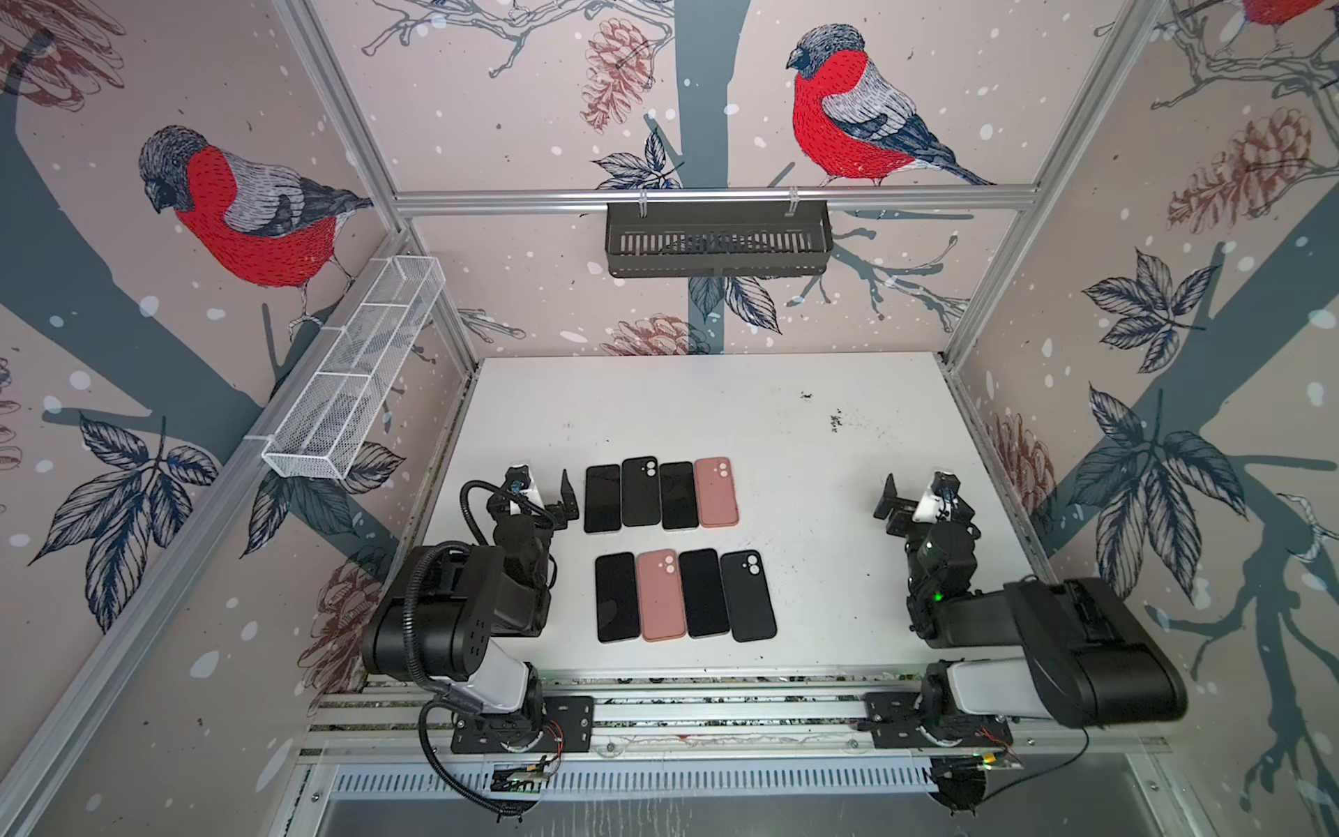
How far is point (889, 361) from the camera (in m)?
1.25
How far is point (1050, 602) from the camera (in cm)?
48.3
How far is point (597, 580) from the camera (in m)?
0.88
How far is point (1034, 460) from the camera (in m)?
0.99
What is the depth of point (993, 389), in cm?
112.7
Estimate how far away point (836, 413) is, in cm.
114.4
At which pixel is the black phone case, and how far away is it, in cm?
(748, 600), 86.3 cm
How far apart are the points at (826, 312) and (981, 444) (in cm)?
45.3
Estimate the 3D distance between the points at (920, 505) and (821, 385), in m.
0.46
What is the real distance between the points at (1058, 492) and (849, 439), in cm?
38.0
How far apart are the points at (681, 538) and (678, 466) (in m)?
0.15
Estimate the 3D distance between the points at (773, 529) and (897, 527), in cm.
22.5
